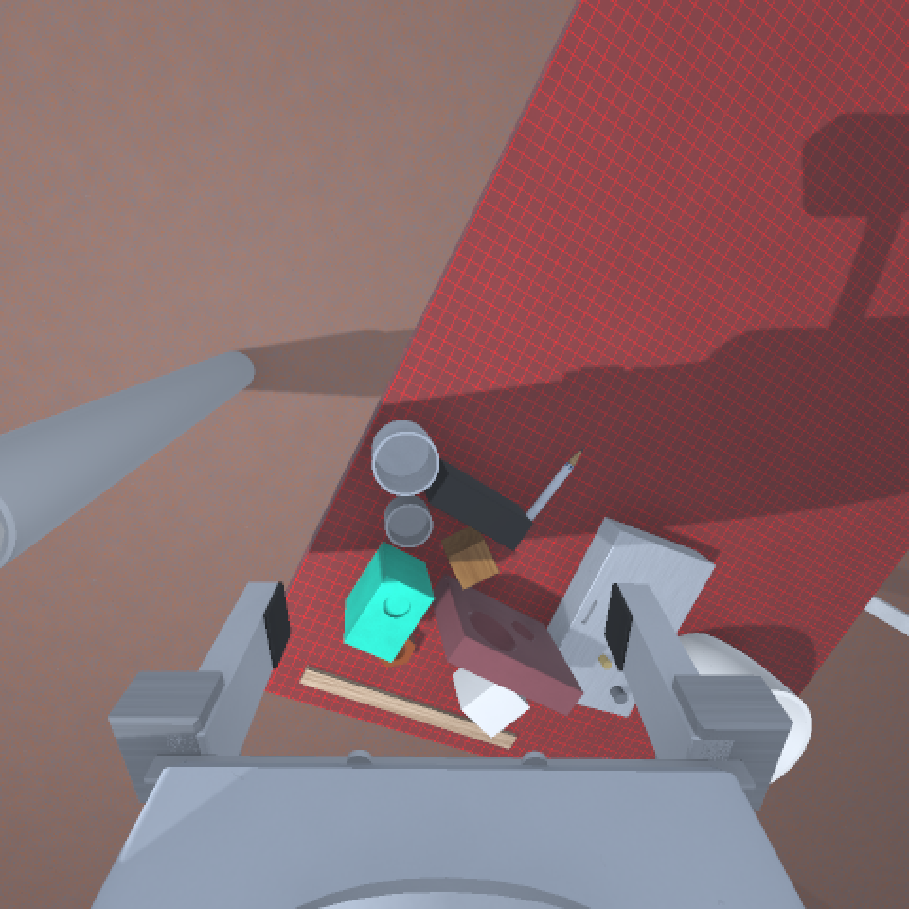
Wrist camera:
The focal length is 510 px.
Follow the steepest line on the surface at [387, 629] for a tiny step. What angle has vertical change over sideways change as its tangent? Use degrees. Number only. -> 0
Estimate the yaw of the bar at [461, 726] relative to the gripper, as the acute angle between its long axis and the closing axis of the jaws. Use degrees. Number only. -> 28
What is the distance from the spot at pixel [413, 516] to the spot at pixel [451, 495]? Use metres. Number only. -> 0.05
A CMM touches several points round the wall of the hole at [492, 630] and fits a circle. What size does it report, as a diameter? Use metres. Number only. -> 0.04
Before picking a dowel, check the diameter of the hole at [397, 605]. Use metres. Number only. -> 0.02
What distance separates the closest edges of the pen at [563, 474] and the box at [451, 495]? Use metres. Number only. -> 0.01
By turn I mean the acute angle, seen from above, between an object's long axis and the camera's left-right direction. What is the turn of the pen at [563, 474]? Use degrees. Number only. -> 53
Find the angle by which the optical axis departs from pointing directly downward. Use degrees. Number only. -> 19
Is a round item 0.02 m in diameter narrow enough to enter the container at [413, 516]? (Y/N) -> Y
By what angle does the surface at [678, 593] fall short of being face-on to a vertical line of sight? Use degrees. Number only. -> 0
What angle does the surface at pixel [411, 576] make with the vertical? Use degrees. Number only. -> 1
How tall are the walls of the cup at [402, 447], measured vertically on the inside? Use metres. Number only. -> 0.04
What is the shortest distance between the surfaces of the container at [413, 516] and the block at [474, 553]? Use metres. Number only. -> 0.02
